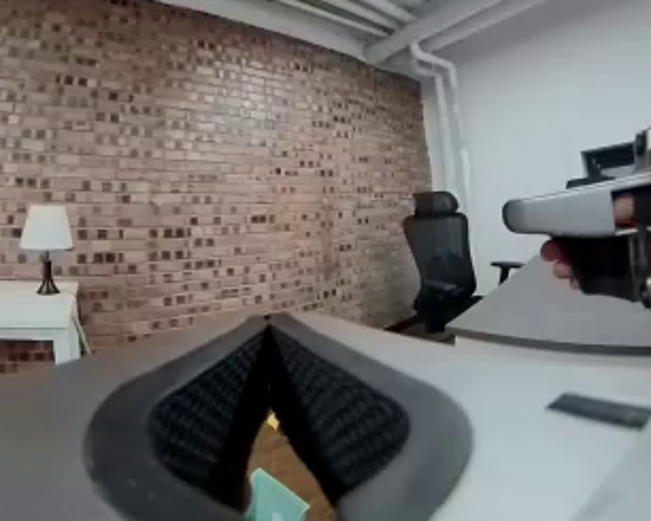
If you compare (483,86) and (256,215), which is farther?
(483,86)

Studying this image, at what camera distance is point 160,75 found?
1.309 m

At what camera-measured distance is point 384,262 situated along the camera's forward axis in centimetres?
255.0

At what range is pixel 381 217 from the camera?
249.3cm

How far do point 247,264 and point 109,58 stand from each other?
1349 millimetres

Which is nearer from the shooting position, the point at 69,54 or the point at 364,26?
the point at 69,54

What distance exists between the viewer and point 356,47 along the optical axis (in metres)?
2.194

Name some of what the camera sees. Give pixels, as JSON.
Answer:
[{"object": "dustpan", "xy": [277, 519]}]

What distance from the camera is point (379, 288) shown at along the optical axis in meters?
2.544

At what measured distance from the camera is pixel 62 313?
0.838 meters

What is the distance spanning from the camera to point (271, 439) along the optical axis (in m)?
1.469

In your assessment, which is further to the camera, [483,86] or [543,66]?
[483,86]

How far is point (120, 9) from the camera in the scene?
1.084 metres

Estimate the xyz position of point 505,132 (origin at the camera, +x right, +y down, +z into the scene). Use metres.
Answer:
(1.429, -0.889, 2.283)

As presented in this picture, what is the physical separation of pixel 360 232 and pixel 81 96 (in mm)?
1952

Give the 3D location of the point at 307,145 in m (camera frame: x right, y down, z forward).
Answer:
(-0.100, -0.731, 1.981)

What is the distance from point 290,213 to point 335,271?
1.721 feet

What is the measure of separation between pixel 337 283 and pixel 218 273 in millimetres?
860
